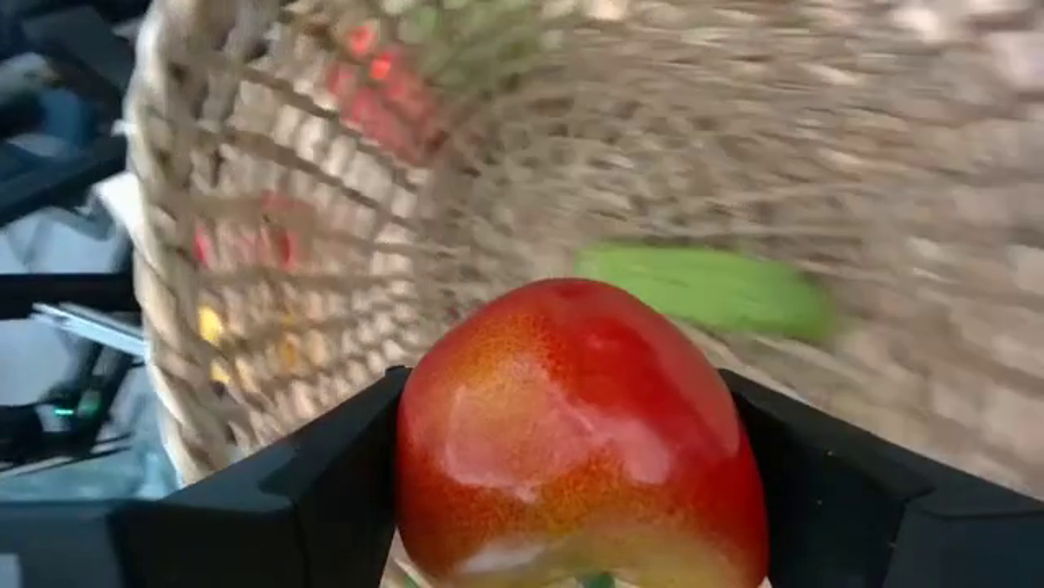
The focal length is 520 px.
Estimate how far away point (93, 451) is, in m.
0.625
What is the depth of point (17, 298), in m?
0.457
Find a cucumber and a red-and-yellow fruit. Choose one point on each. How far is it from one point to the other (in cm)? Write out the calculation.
Cucumber: pixel (702, 286), depth: about 26.0 cm
Red-and-yellow fruit: pixel (581, 433), depth: about 6.9 cm
Offset in the image plane: about 8.7 cm
Depth offset = 26.0 - 6.9 = 19.1 cm
Distance = sqrt(offset in the image plane^2 + depth offset^2) = sqrt(8.7^2 + 19.1^2) = 21.0 cm
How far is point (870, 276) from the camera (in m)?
0.258
